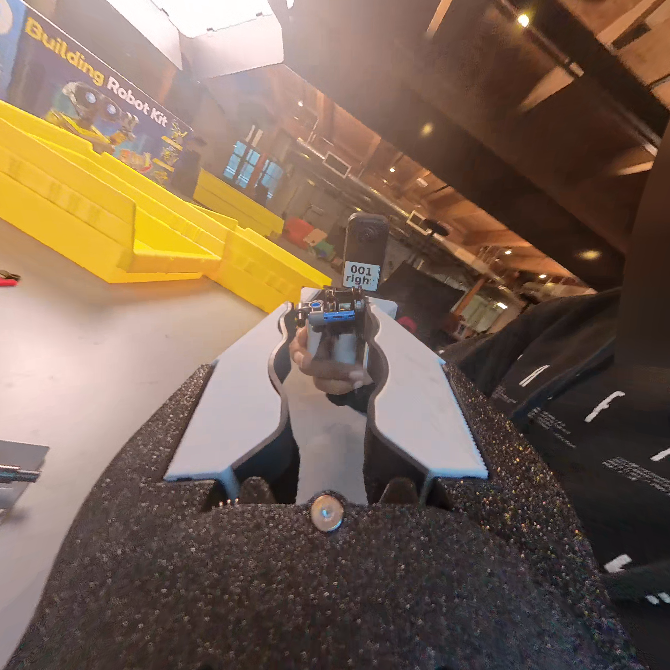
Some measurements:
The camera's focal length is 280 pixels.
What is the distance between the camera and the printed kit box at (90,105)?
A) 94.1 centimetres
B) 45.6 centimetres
B
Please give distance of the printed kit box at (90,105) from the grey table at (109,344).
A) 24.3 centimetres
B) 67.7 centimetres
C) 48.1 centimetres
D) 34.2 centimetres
C
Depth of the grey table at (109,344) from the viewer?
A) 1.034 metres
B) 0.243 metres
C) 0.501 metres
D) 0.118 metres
B
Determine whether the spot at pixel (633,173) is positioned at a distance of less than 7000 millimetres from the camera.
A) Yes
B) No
A
